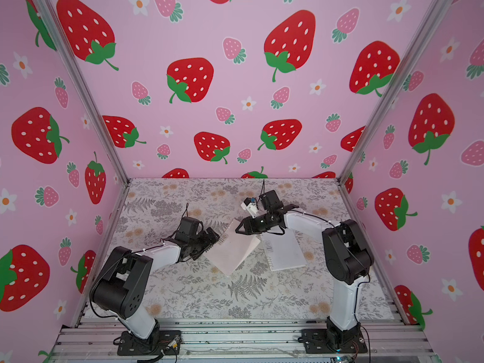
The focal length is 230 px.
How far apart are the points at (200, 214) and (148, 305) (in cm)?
44.4
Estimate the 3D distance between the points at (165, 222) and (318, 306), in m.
0.72
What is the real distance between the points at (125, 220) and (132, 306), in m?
0.67
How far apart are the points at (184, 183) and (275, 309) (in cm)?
73.8
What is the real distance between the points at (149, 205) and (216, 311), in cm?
59.4
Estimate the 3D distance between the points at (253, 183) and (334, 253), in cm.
72.5
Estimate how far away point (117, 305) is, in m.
0.46
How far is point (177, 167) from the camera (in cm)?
121.6
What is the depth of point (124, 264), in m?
0.52
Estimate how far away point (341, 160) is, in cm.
118.6
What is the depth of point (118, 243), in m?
0.99
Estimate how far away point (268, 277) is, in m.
0.90
